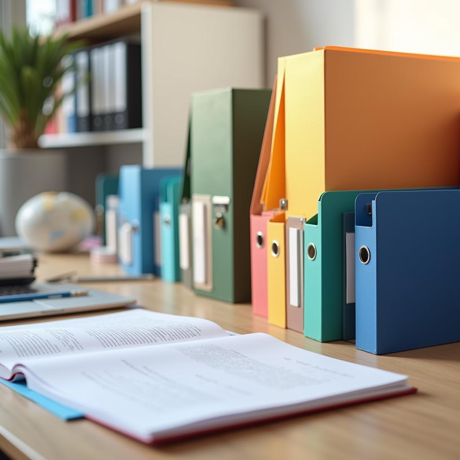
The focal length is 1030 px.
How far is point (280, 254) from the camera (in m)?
1.20
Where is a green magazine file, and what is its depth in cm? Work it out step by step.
Pixel: (223, 187)
Edge pixels: (218, 298), (229, 88)
Size in the image = √((229 − 218)² + (298 − 88)²) = 210 px
Real size ≈ 27.9 cm
Depth = focal length × real size ÷ size in the image = 1030 × 27.9 ÷ 210 = 136.8 cm
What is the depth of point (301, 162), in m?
1.19
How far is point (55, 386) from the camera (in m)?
0.96
